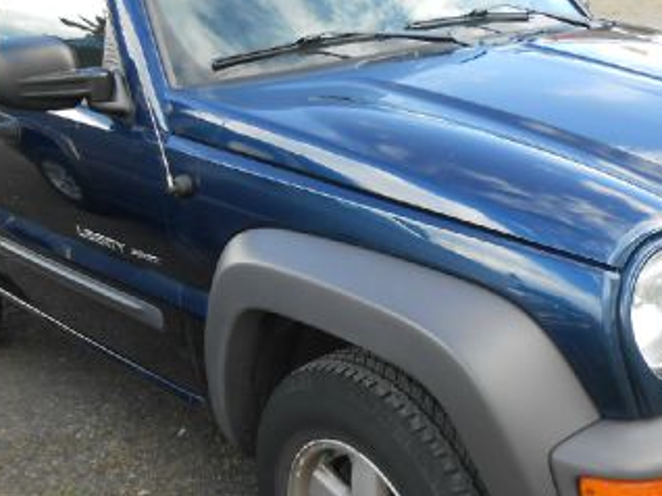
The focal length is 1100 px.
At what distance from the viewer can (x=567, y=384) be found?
2010 mm

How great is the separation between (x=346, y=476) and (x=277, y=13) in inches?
51.0

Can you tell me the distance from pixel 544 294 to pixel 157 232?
1266 mm

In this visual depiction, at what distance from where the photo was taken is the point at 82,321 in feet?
11.7

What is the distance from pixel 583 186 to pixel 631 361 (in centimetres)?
38

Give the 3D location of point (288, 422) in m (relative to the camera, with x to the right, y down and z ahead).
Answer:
(-0.10, 0.40, 2.52)

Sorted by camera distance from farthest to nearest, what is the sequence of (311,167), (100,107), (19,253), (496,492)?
(19,253) → (100,107) → (311,167) → (496,492)

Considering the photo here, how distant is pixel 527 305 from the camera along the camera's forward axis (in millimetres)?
2048

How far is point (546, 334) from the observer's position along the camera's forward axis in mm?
2030

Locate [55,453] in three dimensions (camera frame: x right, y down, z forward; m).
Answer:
(-0.96, 0.71, 3.91)

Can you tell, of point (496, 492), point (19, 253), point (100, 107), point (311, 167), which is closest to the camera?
point (496, 492)

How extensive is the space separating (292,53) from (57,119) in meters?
0.74

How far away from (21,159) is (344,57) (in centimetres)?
114

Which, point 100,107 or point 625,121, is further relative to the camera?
point 100,107

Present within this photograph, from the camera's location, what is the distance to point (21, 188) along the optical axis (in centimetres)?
358

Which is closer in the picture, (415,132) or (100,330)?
(415,132)

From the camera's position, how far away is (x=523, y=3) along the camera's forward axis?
3.61 meters

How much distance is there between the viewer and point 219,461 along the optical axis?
377cm

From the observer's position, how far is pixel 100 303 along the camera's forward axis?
334 centimetres

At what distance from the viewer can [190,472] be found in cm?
372

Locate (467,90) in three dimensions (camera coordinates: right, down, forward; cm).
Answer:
(33, -38, 268)

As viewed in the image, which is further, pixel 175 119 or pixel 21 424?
pixel 21 424

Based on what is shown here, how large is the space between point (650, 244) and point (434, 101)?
774 mm
